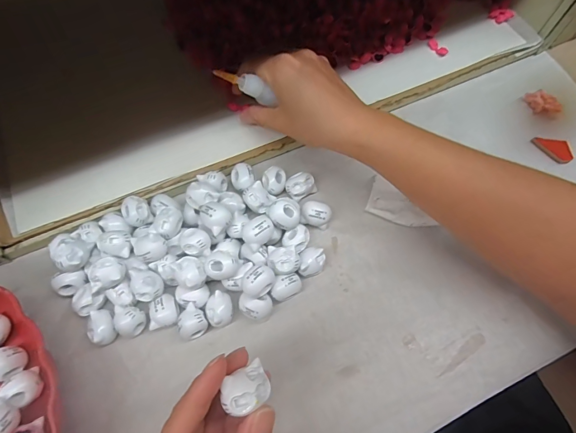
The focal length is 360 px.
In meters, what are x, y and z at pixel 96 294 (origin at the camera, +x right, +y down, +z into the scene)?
(-0.145, 0.059, 0.269)

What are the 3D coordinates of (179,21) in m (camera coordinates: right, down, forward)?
(-0.112, -0.201, 0.368)

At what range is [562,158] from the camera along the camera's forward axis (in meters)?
0.34

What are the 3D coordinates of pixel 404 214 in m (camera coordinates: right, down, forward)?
(0.101, -0.002, 0.308)

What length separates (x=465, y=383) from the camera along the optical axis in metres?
0.26

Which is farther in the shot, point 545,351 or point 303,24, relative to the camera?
point 303,24

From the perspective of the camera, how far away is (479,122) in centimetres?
36.0

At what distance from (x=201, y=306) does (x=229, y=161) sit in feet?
0.42

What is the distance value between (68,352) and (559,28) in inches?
21.23

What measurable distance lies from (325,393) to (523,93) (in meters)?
0.35

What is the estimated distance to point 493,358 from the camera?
26.7 centimetres

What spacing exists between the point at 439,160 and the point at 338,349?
157 mm

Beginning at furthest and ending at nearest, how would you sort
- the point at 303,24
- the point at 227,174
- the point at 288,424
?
the point at 303,24 > the point at 227,174 > the point at 288,424

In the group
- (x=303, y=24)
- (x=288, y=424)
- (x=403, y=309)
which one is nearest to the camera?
(x=288, y=424)

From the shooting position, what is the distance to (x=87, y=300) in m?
0.27

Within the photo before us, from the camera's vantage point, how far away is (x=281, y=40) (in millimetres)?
346

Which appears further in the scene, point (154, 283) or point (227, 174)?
point (227, 174)

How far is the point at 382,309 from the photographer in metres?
0.28

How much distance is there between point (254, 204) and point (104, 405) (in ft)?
0.60

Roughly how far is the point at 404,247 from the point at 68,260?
0.26 meters

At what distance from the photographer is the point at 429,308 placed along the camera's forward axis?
0.926 feet

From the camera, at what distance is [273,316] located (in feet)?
0.92

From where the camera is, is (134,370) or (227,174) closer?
(134,370)
